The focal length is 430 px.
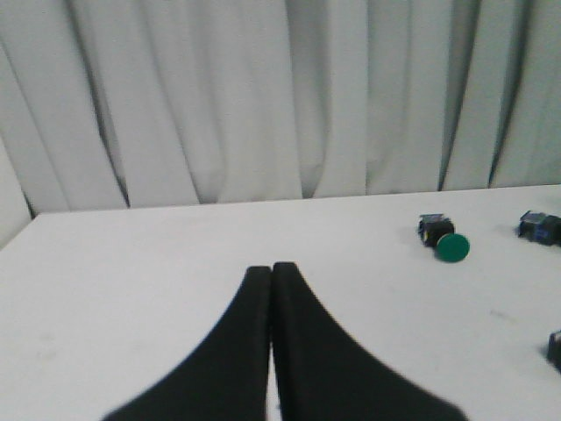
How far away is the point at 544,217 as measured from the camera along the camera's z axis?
0.556 meters

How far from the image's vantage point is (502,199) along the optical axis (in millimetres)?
685

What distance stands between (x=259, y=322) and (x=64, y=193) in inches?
28.16

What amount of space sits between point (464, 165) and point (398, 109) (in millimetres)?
150

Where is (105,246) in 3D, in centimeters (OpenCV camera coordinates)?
(-25.5, 8.0, 62.8)

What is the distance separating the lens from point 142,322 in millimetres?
481

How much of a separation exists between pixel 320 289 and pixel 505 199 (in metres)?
0.366

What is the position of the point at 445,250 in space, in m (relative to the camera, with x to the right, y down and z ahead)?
(0.200, 0.072, 0.525)

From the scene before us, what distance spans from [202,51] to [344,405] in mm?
597

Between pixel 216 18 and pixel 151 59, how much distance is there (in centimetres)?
10.7

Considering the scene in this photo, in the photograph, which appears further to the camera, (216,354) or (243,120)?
(243,120)

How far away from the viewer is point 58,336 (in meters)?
0.461

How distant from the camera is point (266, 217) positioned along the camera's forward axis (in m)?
0.682

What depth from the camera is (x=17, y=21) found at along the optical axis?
0.568m

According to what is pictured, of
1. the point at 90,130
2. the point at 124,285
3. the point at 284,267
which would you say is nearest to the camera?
the point at 284,267

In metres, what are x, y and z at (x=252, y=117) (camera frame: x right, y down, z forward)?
(-0.043, -0.110, 0.637)

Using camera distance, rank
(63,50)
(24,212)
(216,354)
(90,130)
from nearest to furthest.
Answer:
1. (216,354)
2. (63,50)
3. (90,130)
4. (24,212)

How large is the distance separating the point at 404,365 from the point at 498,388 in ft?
0.256

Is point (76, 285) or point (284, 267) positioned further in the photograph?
point (76, 285)

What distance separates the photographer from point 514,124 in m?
0.649

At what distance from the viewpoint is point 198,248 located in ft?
2.023

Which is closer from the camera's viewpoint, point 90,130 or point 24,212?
point 90,130

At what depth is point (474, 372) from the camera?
0.387 meters
